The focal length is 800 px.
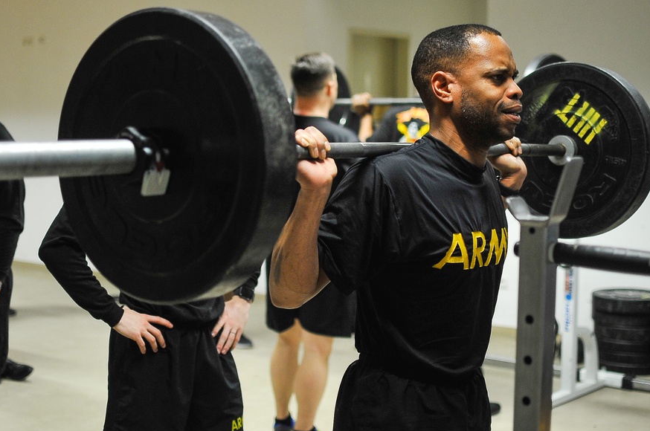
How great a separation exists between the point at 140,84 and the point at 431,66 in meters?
0.72

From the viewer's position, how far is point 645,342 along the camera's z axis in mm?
4705

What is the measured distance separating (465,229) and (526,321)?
0.71 feet

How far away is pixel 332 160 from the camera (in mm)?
1488

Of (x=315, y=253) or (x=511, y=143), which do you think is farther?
(x=511, y=143)

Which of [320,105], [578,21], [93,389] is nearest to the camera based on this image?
[320,105]

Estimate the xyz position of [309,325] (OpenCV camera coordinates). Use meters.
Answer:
(-0.07, 0.46, 3.38)

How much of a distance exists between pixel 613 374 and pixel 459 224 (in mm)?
3322

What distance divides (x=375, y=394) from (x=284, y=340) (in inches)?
74.7

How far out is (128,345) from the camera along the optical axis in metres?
2.17

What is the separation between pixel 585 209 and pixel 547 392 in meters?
0.83

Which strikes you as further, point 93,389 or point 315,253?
point 93,389

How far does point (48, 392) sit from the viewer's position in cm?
432

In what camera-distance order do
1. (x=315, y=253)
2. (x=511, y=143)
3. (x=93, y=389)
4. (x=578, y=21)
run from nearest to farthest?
1. (x=315, y=253)
2. (x=511, y=143)
3. (x=93, y=389)
4. (x=578, y=21)

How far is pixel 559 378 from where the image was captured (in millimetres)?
4679

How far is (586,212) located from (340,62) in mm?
4757

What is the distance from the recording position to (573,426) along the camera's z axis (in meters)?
3.86

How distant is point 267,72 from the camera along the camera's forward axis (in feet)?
3.69

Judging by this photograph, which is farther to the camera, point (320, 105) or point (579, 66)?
point (320, 105)

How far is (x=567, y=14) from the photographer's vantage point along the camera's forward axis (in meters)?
5.30

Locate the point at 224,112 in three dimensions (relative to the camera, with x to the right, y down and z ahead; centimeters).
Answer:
(-14, -14, 113)

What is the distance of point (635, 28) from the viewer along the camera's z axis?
505cm

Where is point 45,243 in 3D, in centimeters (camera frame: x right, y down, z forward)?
(-74, 7, 213)
